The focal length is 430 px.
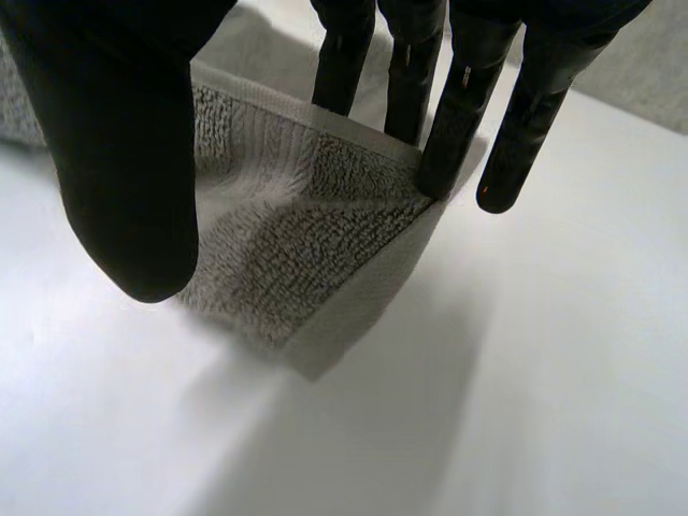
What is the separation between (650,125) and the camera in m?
0.544

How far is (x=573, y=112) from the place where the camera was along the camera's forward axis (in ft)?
1.676

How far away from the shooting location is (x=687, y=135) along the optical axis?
542mm

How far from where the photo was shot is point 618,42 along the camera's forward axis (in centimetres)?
53.5

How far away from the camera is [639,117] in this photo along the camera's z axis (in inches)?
22.14

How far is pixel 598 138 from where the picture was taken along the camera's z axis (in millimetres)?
462

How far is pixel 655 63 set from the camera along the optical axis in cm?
53.1
